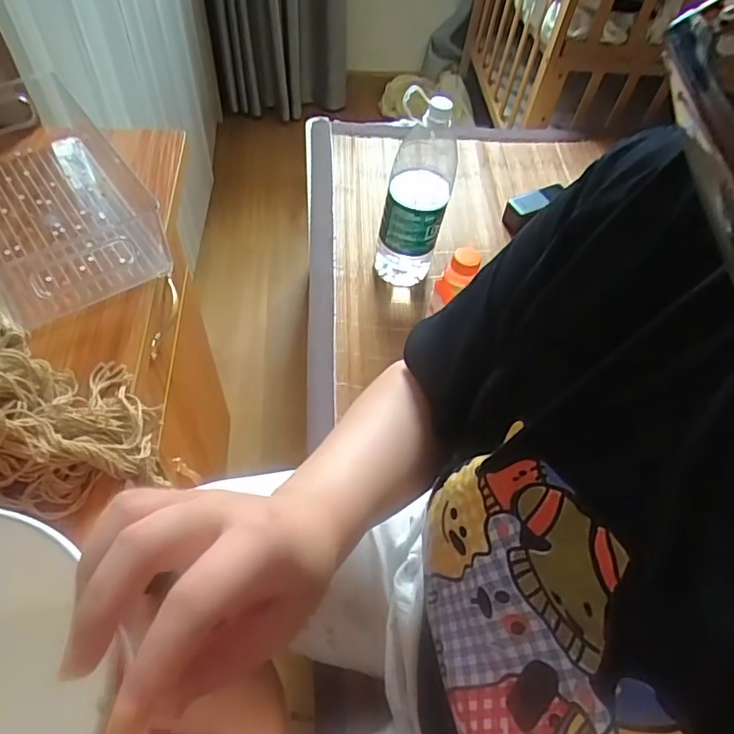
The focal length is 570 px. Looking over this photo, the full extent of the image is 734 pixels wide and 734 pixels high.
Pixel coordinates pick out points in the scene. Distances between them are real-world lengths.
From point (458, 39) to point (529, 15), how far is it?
532 mm

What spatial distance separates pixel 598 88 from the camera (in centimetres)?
122.0

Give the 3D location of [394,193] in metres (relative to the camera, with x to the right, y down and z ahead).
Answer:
(0.045, -0.286, 0.937)

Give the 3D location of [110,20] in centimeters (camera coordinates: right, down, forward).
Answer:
(-41.2, -55.7, 91.7)

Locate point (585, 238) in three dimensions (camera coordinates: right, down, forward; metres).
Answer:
(0.106, -0.062, 0.277)

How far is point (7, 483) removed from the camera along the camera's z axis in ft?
1.30

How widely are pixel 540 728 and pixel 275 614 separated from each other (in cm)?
14.5

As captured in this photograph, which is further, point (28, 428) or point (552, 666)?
point (28, 428)

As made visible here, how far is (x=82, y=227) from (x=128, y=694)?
0.49 meters

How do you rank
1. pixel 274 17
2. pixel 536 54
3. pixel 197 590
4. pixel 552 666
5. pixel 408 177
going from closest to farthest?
pixel 197 590 → pixel 552 666 → pixel 408 177 → pixel 536 54 → pixel 274 17

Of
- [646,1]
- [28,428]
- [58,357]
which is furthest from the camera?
[646,1]

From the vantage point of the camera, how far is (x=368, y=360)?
904 millimetres

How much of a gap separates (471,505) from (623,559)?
8.8cm

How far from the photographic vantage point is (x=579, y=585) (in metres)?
0.28

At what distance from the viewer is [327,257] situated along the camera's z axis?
1.01 m

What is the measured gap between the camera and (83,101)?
0.82 metres

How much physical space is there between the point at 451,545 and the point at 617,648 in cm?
10.8

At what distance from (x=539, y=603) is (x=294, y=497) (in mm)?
141

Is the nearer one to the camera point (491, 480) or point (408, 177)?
point (491, 480)

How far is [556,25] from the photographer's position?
3.653ft

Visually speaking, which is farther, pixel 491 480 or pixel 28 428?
pixel 28 428

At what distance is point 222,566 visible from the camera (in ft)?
0.72

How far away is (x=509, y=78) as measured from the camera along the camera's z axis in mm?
1433
